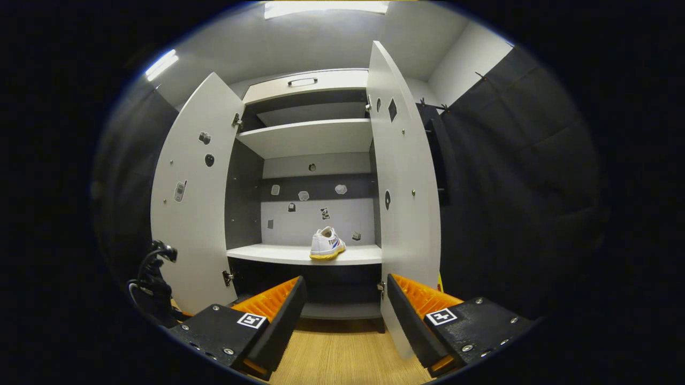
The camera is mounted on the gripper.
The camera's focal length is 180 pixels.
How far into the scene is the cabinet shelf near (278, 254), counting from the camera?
48.5 centimetres
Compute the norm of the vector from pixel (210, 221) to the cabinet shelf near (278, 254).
24.3 centimetres
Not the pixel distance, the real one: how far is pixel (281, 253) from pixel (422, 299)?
50.9 centimetres
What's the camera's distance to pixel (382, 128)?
33.9 centimetres
